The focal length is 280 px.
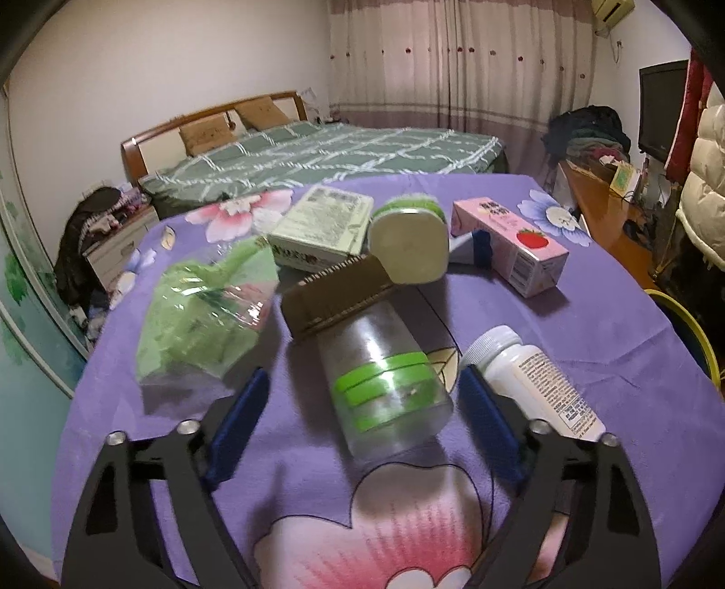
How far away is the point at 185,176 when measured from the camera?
138.8cm

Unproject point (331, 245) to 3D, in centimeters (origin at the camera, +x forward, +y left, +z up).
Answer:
(22.2, 2.3, 4.3)

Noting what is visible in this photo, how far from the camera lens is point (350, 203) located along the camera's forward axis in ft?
0.921

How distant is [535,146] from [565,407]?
289.4 cm

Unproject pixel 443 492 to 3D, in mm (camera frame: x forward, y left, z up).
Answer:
(108, -41, -95)

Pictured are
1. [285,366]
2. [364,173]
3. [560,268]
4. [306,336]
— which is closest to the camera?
[306,336]

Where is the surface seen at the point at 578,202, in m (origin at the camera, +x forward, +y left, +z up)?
(0.874, -0.948, 0.415)

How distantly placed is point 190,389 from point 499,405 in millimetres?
183

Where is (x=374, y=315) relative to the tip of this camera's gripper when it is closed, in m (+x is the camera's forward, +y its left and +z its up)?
(0.009, -0.008, 0.027)

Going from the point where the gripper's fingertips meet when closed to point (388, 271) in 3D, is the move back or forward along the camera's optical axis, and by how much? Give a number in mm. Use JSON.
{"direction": "forward", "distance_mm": 39}

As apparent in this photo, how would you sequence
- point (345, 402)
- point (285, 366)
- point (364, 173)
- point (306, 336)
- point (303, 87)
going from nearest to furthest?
point (345, 402)
point (306, 336)
point (285, 366)
point (364, 173)
point (303, 87)

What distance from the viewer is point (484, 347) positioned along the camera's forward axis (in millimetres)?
129

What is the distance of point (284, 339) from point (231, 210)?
24.5cm

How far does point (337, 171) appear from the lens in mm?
1055

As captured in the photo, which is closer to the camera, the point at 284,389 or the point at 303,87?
the point at 284,389

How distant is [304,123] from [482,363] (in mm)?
2732

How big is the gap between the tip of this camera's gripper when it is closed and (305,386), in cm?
4.8

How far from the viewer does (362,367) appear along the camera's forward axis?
11.4 centimetres

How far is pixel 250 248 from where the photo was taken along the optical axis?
8.79 inches

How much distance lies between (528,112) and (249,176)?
2523 mm

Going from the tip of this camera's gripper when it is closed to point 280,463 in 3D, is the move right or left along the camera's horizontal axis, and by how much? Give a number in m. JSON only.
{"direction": "left", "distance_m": 0.042}

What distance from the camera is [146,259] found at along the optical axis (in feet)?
0.945

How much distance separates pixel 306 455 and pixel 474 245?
207mm

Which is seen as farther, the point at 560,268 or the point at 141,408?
the point at 560,268

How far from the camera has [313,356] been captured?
0.179 m

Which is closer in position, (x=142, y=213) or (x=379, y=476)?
(x=379, y=476)

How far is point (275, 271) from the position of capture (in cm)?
19.7
